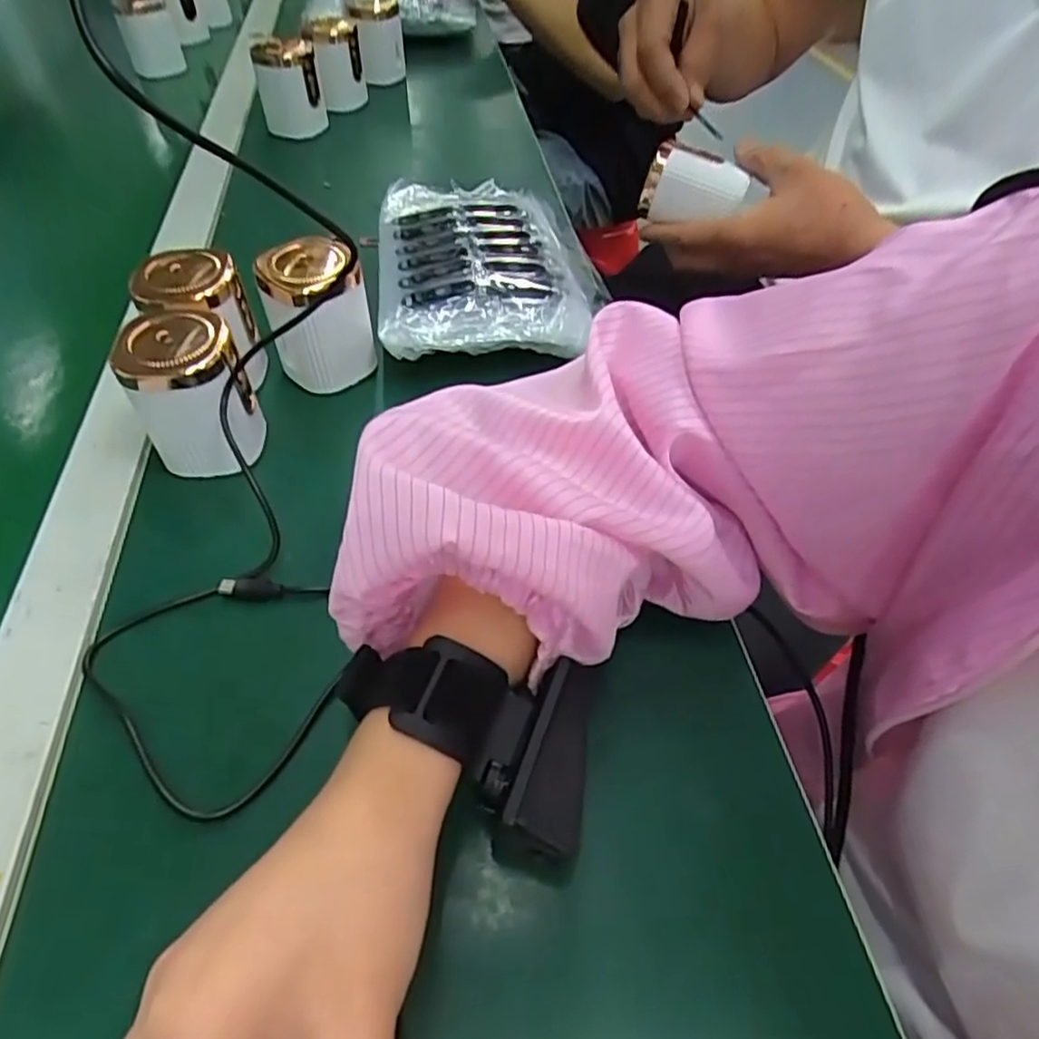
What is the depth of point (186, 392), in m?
0.327
